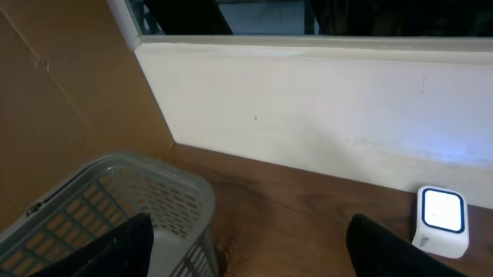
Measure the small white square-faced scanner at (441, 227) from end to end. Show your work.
Physical span ~ 13.8 cm
Edge pixels: (439, 255), (446, 189)
Span in pixels = sqrt((446 - 439)**2 + (255 - 189)**2) = 66 px
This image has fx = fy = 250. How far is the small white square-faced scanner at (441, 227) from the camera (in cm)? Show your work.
Depth = focal length * physical span / span in pixels = 250 * 13.8 / 66 = 52.3 cm
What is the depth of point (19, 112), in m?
0.495
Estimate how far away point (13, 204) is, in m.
0.513
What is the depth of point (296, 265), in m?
0.556
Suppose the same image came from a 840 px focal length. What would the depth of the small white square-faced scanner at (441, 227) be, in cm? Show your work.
Depth = focal length * physical span / span in pixels = 840 * 13.8 / 66 = 175.6 cm
